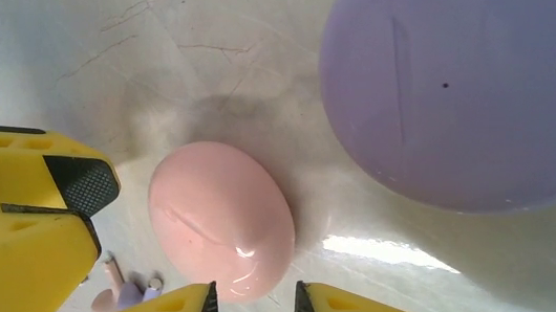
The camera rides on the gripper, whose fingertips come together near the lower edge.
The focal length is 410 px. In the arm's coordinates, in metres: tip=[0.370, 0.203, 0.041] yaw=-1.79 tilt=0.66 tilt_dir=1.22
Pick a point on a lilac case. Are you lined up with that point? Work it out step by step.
Lilac case: pixel (464, 53)
Spot straight below the gripper: (321, 242)
Error right in the image ≈ 0.032 m
Error up in the image ≈ 0.057 m
Image right, in the arm's axes = (cos(yaw), sin(yaw)) = (cos(-1.79), sin(-1.79)) = (-0.217, -0.976)
Image up, in the arm's axes = (-sin(yaw), cos(yaw)) = (0.976, -0.217)
Move = error right × image right + error up × image up = 0.032 × (-0.217, -0.976) + 0.057 × (0.976, -0.217) = (0.049, -0.044) m
New position = tip + move = (0.370, 0.203) + (0.049, -0.044) = (0.419, 0.159) m
Length of the move = √(0.049² + (-0.044)²) = 0.066 m
Lined up (within 0.02 m)? 0.066 ≥ 0.02, so no
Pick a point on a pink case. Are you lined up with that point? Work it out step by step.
Pink case: pixel (222, 219)
Spot straight below the gripper: (321, 242)
Error right in the image ≈ -0.017 m
Error up in the image ≈ 0.013 m
Image right, in the arm's axes = (cos(yaw), sin(yaw)) = (cos(-1.79), sin(-1.79)) = (-0.217, -0.976)
Image up, in the arm's axes = (-sin(yaw), cos(yaw)) = (0.976, -0.217)
Move = error right × image right + error up × image up = -0.017 × (-0.217, -0.976) + 0.013 × (0.976, -0.217) = (0.016, 0.014) m
New position = tip + move = (0.370, 0.203) + (0.016, 0.014) = (0.386, 0.217) m
Length of the move = √(0.016² + 0.014²) = 0.021 m
Lined up (within 0.02 m)? 0.021 ≥ 0.02, so no
